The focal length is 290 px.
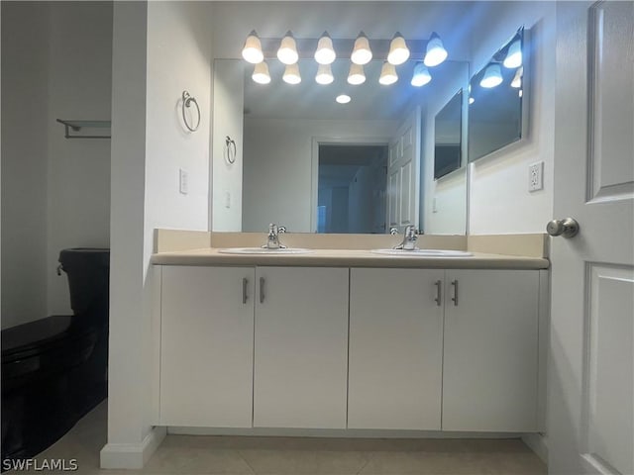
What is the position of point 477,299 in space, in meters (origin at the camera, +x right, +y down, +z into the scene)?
(0.63, 0.24, 1.16)

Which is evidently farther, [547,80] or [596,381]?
[547,80]

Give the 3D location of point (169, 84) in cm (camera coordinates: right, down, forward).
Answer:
(-64, -67, 128)

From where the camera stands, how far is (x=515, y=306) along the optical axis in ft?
3.78

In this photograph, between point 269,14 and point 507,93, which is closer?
point 507,93

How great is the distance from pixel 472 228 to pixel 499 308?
644mm

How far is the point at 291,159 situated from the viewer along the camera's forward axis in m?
1.78

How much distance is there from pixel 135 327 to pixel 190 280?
0.83ft

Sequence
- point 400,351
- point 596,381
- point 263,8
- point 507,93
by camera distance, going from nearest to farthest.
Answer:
point 596,381, point 400,351, point 507,93, point 263,8

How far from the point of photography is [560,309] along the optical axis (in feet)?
3.05

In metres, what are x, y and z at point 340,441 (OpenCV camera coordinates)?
(0.10, 0.89, 1.28)

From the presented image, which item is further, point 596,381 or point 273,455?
point 273,455

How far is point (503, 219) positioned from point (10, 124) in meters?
2.61

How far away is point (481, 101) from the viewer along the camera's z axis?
61.7 inches

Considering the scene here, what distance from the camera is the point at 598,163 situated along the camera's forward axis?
2.62 ft

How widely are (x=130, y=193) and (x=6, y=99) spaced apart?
47.8 inches

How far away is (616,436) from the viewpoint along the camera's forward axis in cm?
76

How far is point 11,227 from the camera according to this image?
1568 millimetres

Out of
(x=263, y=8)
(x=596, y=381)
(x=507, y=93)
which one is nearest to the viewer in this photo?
(x=596, y=381)

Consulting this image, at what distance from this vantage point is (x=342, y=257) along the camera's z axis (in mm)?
1179

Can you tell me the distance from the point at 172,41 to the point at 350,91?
95 centimetres

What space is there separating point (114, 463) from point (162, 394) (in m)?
0.27

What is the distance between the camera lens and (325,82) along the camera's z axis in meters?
1.75
